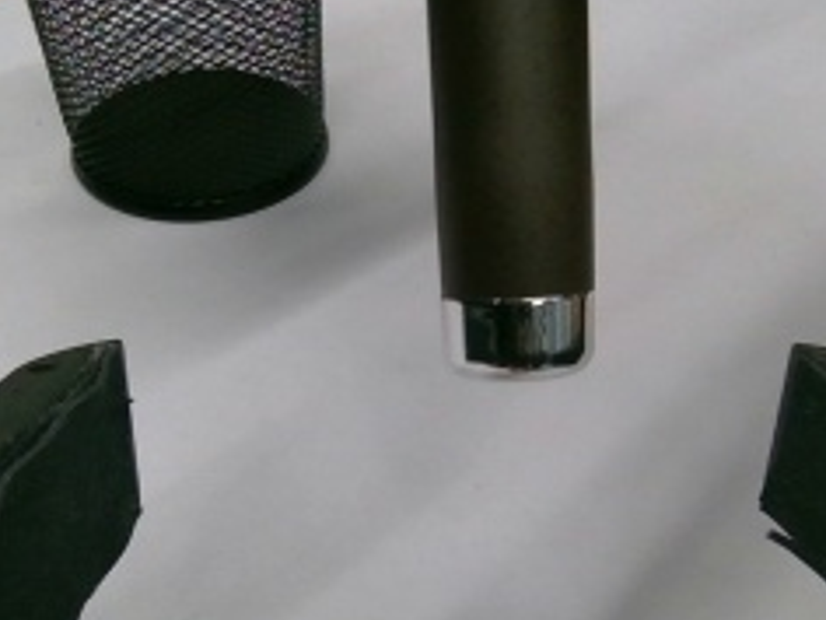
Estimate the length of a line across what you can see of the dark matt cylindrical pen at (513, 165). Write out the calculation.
Actual span: about 1.7 cm
Edges: (439, 167), (590, 163)
Span in the image = sqrt((590 - 439)^2 + (167 - 163)^2) = 151 px
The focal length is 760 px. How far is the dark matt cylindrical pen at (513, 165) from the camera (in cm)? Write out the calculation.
Distance = focal length * actual span / span in the image = 760 * 1.7 / 151 = 8.6 cm
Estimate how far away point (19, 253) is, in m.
0.217
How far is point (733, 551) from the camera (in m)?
0.163
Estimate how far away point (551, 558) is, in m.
0.160
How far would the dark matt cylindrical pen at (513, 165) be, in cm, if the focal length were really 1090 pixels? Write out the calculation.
Distance = focal length * actual span / span in the image = 1090 * 1.7 / 151 = 12.3 cm
